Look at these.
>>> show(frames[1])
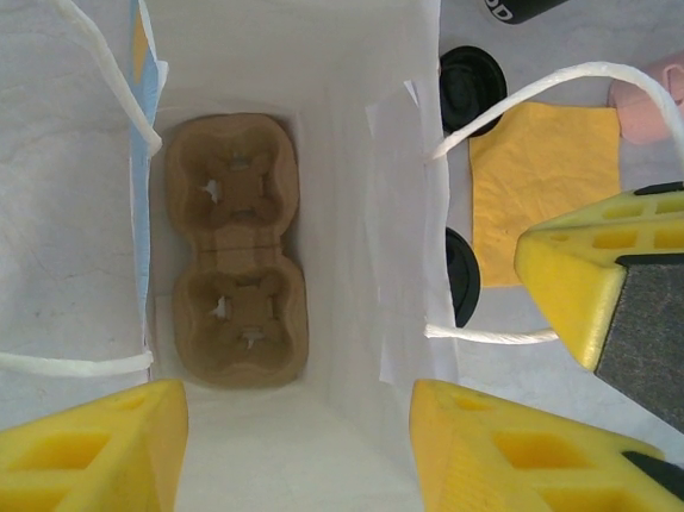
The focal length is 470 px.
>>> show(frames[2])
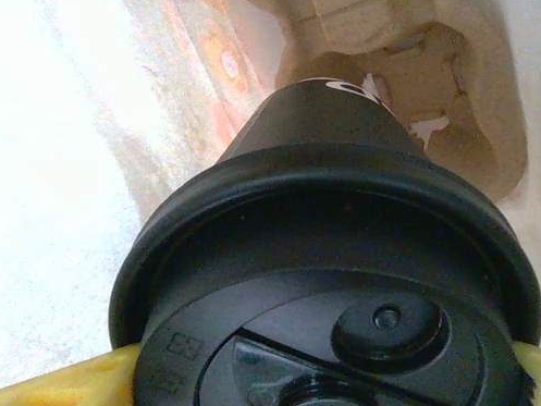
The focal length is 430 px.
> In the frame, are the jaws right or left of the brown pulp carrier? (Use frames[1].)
right
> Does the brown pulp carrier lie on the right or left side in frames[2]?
right
